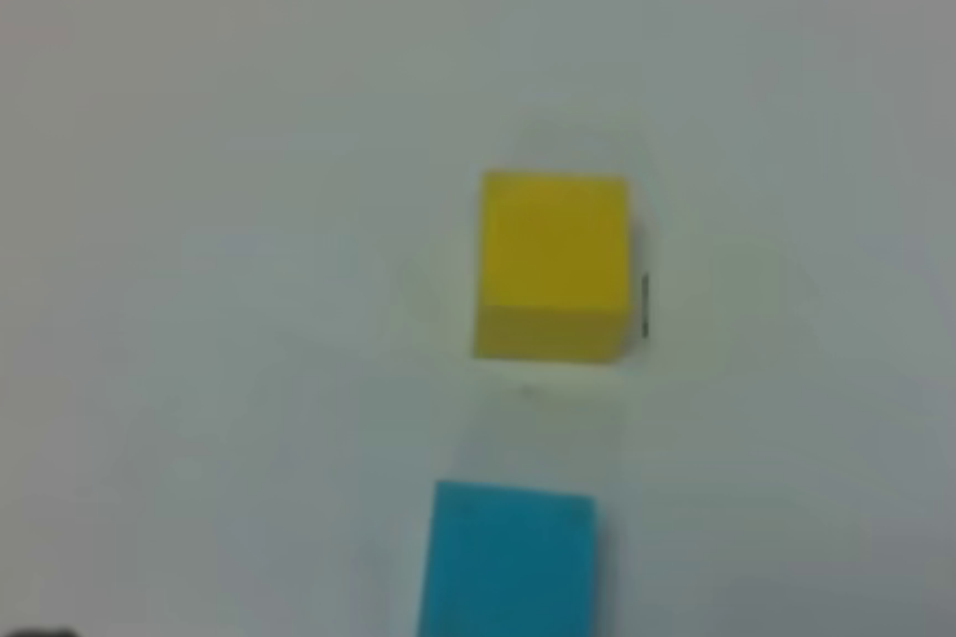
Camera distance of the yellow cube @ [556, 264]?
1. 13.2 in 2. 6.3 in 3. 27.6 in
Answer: 1. 13.2 in
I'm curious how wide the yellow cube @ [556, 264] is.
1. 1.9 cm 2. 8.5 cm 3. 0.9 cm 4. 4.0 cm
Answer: 4. 4.0 cm
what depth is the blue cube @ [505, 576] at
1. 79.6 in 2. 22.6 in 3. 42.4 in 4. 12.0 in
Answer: 4. 12.0 in
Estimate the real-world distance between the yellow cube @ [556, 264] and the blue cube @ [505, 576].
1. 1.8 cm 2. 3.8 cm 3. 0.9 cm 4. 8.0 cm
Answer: 4. 8.0 cm
